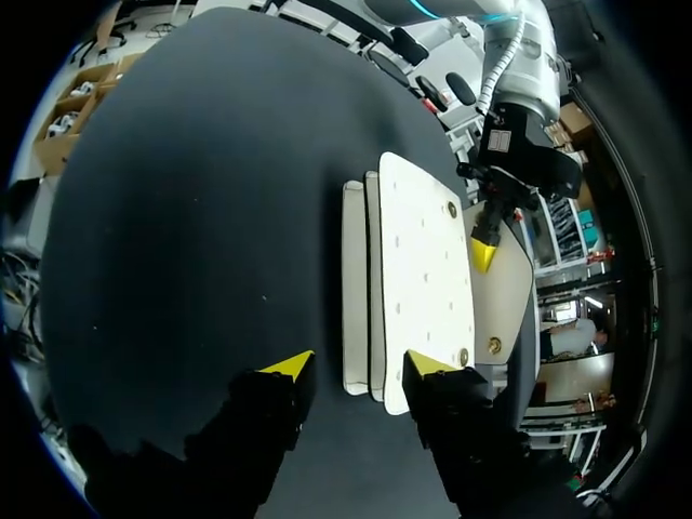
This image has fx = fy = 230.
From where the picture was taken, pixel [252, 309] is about 148 mm away.
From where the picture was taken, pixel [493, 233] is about 212 mm away.
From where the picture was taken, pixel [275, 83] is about 195 mm away.
